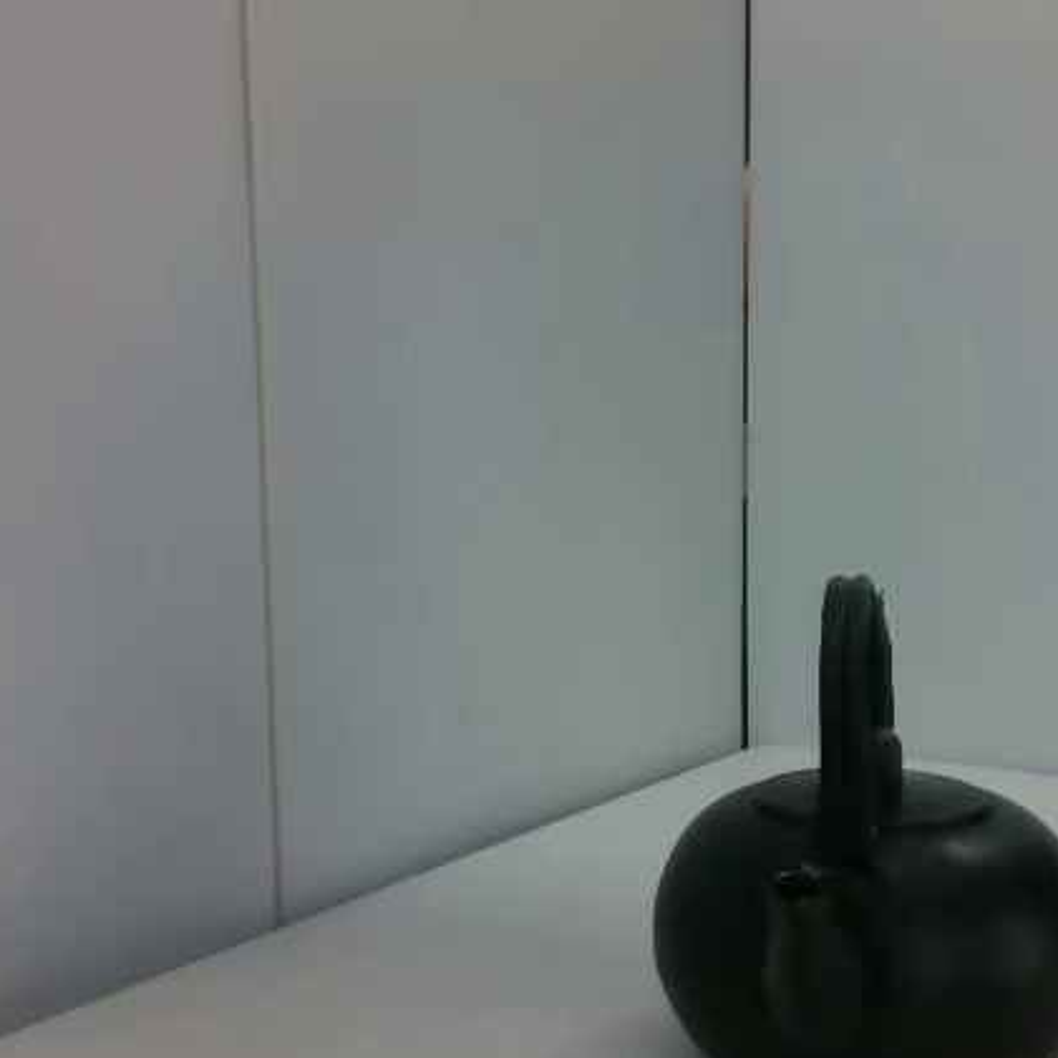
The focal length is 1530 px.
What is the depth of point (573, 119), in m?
0.767
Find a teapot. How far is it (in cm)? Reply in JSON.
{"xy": [880, 945], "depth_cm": 41.7}
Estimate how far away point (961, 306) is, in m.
0.852
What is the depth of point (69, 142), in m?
0.536
